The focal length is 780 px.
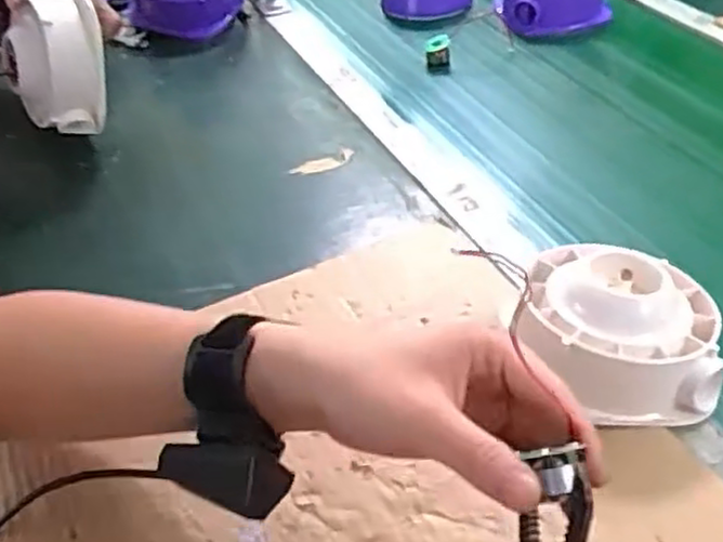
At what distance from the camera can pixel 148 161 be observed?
848mm

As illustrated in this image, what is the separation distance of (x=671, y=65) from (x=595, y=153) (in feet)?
0.72

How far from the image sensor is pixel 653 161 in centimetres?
76.0

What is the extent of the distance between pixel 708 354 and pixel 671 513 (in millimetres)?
104

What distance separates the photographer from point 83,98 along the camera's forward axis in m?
0.77

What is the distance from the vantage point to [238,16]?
1.02 meters

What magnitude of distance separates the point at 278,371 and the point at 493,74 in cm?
62.0

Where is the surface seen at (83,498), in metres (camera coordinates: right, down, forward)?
(-0.171, 0.140, 0.482)

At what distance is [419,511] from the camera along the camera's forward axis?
0.46 m

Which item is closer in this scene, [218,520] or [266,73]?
[218,520]

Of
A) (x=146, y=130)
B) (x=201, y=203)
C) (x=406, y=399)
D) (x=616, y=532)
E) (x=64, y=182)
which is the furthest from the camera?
(x=64, y=182)

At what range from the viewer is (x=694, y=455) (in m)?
0.47

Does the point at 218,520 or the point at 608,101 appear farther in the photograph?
the point at 608,101

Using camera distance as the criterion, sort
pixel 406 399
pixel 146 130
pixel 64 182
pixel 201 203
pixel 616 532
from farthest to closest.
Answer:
pixel 64 182
pixel 146 130
pixel 201 203
pixel 616 532
pixel 406 399

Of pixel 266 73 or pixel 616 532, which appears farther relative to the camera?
pixel 266 73

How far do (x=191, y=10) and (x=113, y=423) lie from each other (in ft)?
2.31

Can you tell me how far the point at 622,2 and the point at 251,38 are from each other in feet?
1.61

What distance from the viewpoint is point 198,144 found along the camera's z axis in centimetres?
84.4

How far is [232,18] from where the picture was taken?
1.02m

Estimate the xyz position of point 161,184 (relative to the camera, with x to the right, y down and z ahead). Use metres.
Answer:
(-0.211, -0.092, 0.833)

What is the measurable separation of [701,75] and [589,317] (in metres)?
0.52

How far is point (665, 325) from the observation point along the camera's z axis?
1.602 ft

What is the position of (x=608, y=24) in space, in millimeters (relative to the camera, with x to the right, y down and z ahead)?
(314, -313, 984)
